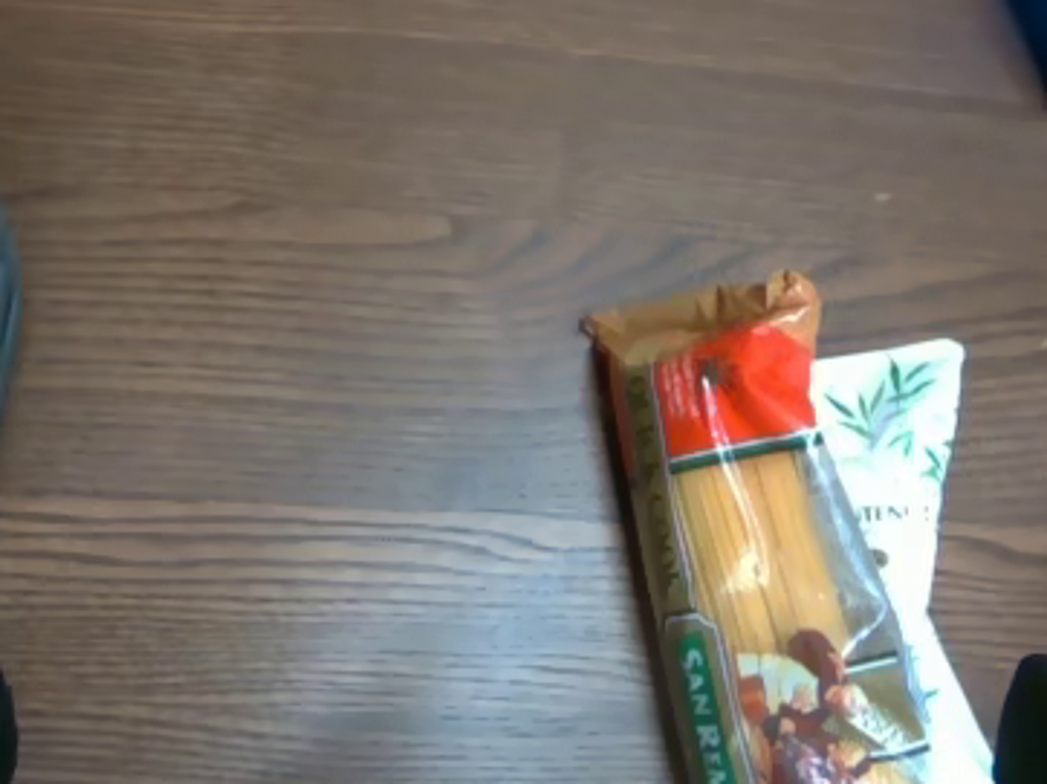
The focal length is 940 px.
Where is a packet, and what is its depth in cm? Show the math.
Location: (791, 681)
Edge pixels: (660, 634), (878, 576)
Span in the image = √((878 - 660)² + (634 - 576)²) = 226 px
Physical span ≈ 7.7 cm
Depth = focal length · physical span / span in the image = 940 · 7.7 / 226 = 32.0 cm
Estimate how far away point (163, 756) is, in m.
0.314
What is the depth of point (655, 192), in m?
0.413
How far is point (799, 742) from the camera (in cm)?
30.7
